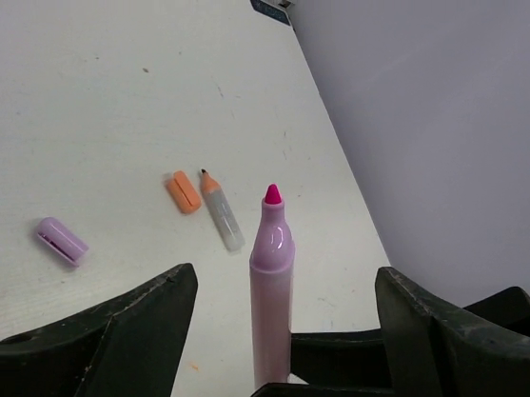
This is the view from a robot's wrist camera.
The gap between the jaw tips and the lilac cap @ (51, 230) is about 240 millimeters.
The axial distance from the jaws to the orange cap @ (181, 188) is 209 millimeters.
The image puts the purple marker @ (271, 261) at a depth of 119 millimeters.
The side of the gripper that the orange cap @ (181, 188) is on is the left.
The off-center distance of the purple marker @ (271, 261) from the gripper centerline is 3 millimeters to the left.
